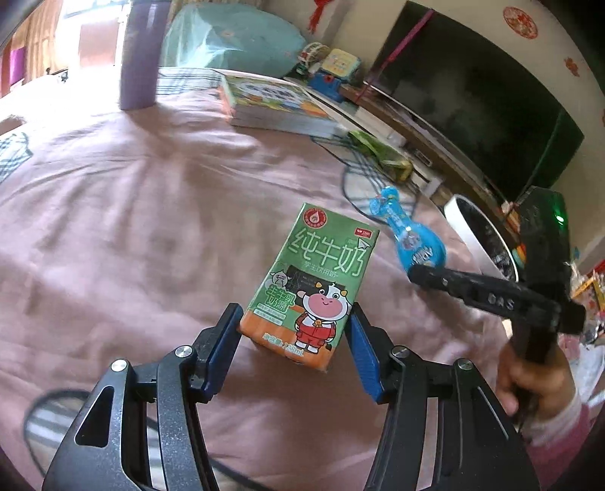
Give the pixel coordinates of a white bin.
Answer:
(477, 234)

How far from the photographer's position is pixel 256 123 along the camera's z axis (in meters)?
0.273

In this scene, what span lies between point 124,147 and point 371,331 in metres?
0.262

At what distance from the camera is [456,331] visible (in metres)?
0.183

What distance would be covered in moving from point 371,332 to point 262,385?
0.068 meters

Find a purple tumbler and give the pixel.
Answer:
[142, 57]

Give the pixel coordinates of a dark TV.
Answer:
(473,102)

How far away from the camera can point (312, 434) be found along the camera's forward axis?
100 mm

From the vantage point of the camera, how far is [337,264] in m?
0.112

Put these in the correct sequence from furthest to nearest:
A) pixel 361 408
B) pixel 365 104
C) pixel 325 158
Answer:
pixel 365 104 → pixel 325 158 → pixel 361 408

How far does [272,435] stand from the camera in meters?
0.095

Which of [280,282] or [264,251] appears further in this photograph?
[264,251]

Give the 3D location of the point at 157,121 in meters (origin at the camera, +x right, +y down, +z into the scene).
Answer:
(-0.166, -0.158, 0.225)

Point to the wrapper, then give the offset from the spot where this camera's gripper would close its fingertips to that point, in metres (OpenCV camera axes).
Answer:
(407, 234), offset (0.112, -0.048, 0.074)

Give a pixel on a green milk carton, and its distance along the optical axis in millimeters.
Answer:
(321,280), 109 millimeters

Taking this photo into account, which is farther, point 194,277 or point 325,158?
point 325,158

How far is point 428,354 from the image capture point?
15.6 centimetres

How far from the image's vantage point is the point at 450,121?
2.986ft

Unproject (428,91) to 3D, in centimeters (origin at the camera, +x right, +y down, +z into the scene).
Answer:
(77.4, -88.1, 91.6)

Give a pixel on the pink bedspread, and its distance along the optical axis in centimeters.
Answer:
(132,227), 13.9 centimeters

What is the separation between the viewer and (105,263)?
0.116m

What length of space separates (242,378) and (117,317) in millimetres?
80

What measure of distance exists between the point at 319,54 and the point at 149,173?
5.356ft
